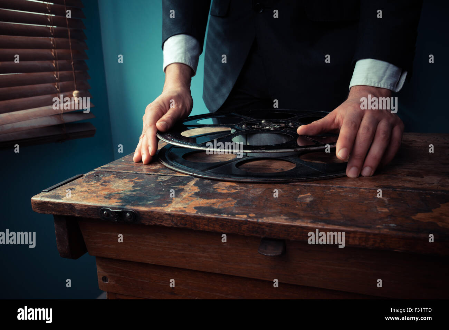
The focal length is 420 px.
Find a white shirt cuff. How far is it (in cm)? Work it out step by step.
Position in the image: (378, 74)
Opposite edges: (354, 71), (405, 78)
Apparent size = sqrt((405 - 354)^2 + (78 - 71)^2) = 51 px
Real size ≈ 9.2 cm
Distance from the camera = focal length * real size / apparent size = 420 * 9.2 / 51 = 75.8 cm
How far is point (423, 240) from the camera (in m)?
0.483
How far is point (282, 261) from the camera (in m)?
0.561
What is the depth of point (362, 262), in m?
0.530
